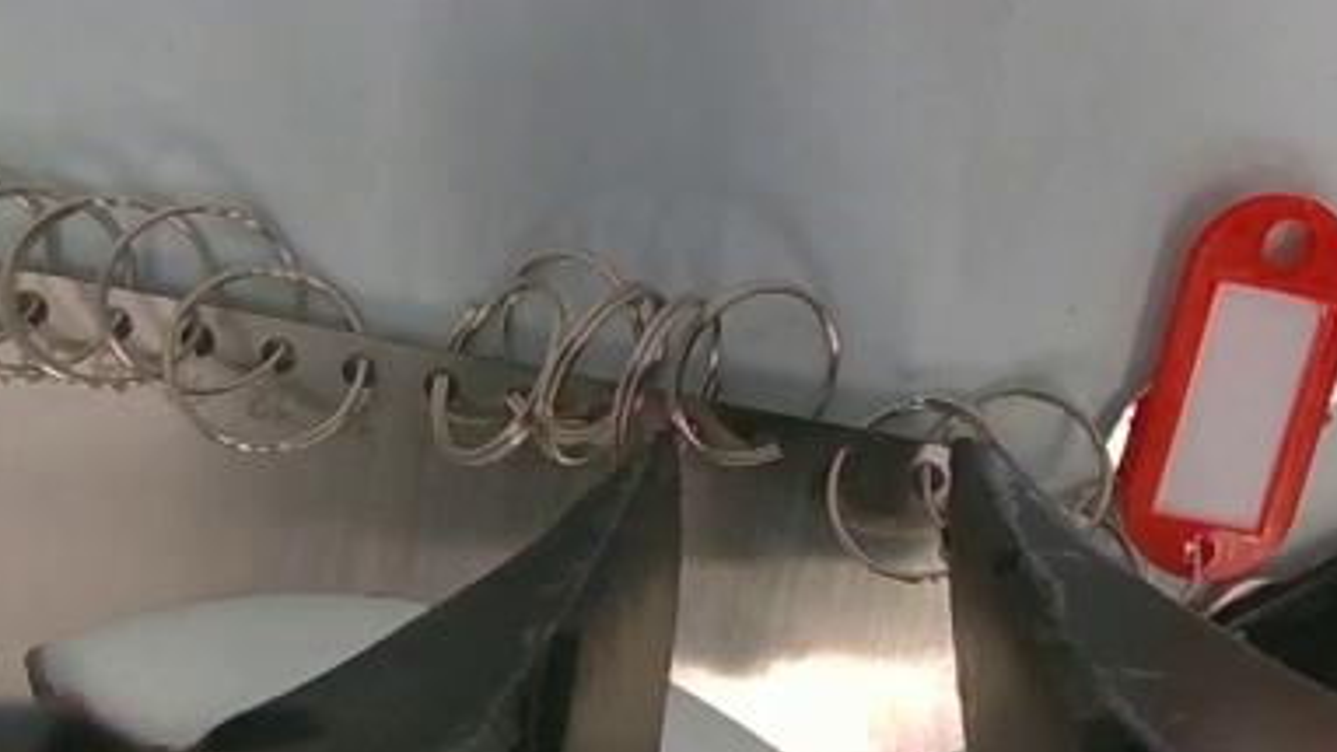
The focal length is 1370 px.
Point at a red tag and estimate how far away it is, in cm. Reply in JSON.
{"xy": [1237, 407], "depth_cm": 16.7}
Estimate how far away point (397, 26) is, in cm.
16.0
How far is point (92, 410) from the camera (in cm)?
16.7
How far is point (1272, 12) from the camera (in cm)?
16.0
